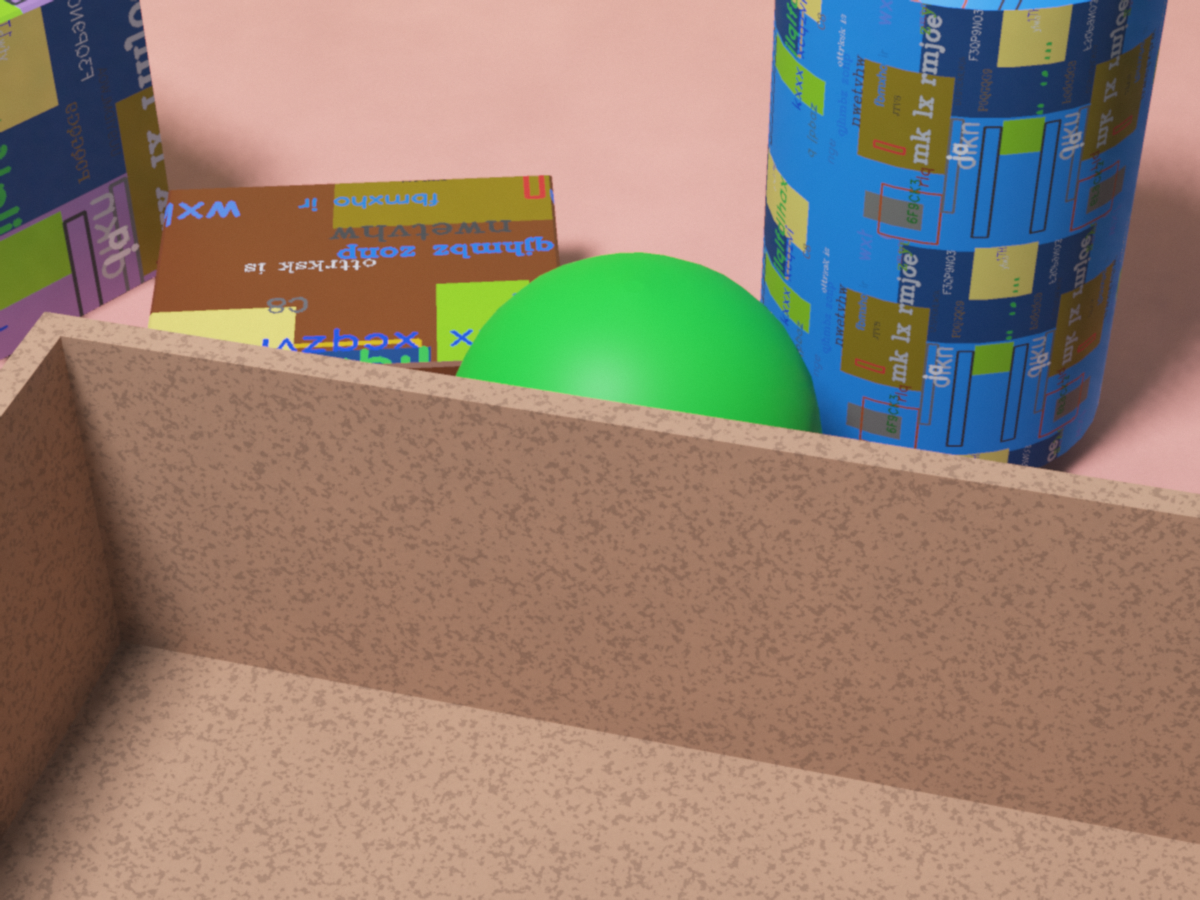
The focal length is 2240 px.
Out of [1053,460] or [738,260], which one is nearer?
[1053,460]

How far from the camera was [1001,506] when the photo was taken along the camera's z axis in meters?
0.349

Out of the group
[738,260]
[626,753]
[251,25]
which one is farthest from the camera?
[251,25]

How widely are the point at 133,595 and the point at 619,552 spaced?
98 millimetres

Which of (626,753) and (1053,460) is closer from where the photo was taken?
(626,753)

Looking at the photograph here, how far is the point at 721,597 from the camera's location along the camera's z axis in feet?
1.237

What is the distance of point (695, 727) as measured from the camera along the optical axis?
398 mm

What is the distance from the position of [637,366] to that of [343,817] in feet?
0.307

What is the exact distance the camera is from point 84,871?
1.251ft

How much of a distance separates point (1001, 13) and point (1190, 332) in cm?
14.4

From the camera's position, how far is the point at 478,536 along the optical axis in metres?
0.383

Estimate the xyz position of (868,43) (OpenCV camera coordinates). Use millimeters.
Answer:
(48, -72, 397)

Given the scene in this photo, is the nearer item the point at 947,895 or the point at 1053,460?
the point at 947,895

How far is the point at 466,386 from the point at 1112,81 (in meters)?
0.132

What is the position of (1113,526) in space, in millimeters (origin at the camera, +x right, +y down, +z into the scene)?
(79, 12, 346)

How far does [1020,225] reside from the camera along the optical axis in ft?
1.358

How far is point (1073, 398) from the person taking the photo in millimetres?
452

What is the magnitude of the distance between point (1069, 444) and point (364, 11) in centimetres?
25.8

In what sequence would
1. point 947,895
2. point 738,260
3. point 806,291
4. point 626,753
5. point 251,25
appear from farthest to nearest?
point 251,25, point 738,260, point 806,291, point 626,753, point 947,895

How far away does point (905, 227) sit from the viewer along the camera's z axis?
41.6 centimetres

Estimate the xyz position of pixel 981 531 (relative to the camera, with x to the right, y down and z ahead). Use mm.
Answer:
(60, 13, 354)

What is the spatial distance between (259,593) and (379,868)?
2.24 inches

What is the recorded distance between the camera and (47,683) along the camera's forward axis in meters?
0.395
